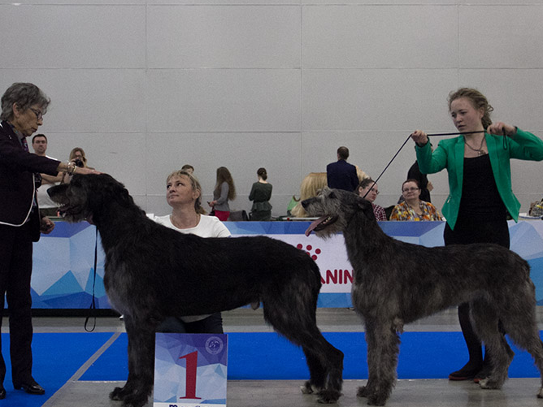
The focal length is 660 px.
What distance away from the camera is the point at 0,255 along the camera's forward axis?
3.78m

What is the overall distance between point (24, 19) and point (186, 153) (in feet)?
12.0

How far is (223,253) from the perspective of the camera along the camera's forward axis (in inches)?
141

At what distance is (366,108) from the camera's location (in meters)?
11.9

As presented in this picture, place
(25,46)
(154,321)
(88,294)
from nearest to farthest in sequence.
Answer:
(154,321) → (88,294) → (25,46)

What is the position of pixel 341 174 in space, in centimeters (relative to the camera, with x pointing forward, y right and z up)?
(965, 101, 42)

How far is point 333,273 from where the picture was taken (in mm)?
6781

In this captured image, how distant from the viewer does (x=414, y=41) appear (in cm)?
1191

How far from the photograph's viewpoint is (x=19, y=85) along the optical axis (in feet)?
12.7

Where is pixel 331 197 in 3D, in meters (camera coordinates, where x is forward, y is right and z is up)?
(3.83, 0.34, 0.04)

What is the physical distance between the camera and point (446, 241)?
4.39 meters

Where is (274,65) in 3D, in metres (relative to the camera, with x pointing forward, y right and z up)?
(11.81, 0.05, 2.45)

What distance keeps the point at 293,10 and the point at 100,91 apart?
3705 mm

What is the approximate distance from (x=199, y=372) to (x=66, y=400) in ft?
2.96

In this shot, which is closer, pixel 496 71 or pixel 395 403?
pixel 395 403

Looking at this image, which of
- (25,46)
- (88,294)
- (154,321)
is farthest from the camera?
(25,46)

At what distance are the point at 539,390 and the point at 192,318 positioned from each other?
210cm

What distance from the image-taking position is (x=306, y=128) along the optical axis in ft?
38.9

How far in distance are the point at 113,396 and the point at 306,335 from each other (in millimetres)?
1148

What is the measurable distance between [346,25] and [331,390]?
9191 millimetres

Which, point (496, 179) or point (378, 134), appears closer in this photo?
point (496, 179)

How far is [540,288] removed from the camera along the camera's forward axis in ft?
22.4

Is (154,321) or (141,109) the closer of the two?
(154,321)
